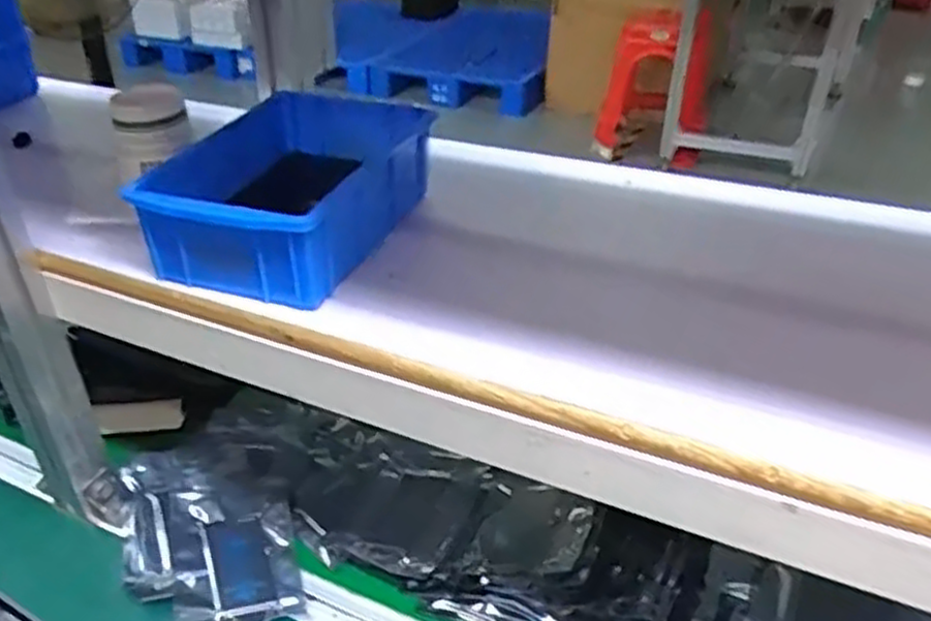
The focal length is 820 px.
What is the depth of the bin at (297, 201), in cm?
54.4
